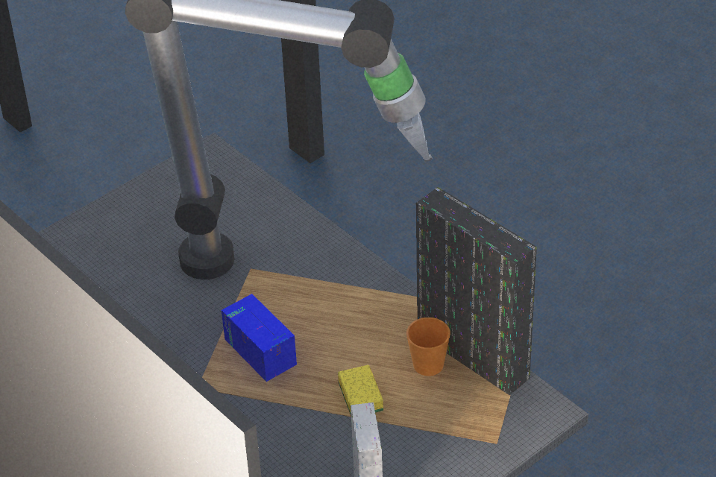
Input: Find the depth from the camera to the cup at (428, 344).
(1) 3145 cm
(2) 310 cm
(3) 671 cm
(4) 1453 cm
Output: 2
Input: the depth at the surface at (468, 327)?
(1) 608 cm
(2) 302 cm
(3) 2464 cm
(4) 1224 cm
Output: 2
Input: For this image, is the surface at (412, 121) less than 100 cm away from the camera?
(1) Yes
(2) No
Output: 2
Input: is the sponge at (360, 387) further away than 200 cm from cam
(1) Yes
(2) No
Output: 1
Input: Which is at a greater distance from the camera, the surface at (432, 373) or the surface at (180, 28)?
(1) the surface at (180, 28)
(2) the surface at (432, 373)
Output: 1
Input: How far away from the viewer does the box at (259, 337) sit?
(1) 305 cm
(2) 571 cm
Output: 1
